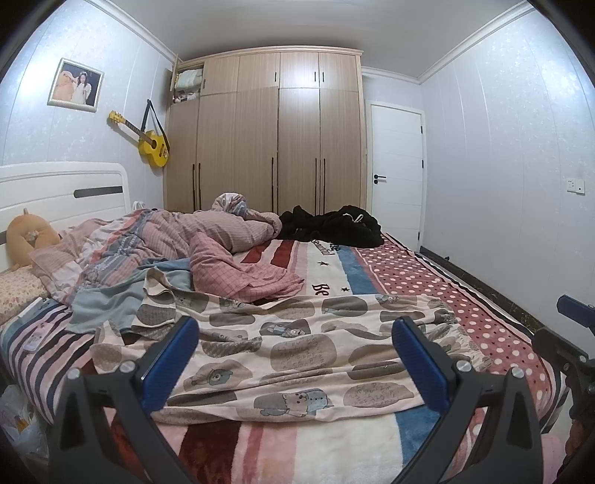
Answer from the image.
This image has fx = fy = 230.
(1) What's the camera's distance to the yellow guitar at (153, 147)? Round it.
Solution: 1.78 m
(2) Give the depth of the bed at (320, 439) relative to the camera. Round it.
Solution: 0.22 m
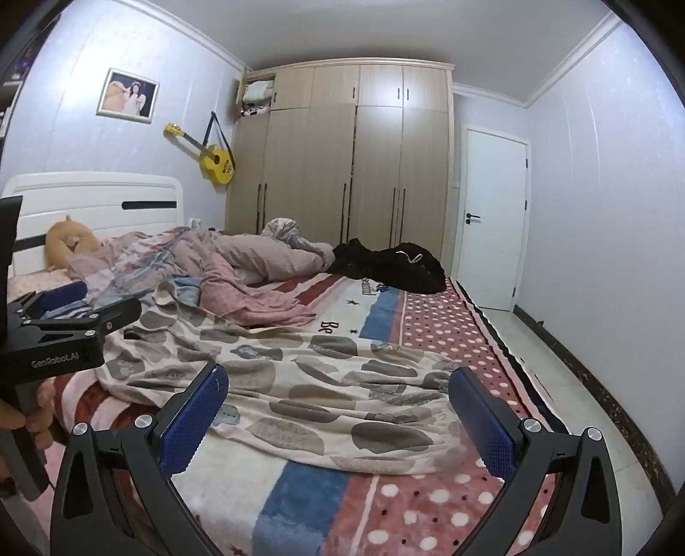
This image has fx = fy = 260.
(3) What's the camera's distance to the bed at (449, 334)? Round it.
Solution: 0.68 m
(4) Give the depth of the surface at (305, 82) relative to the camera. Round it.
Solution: 1.96 m
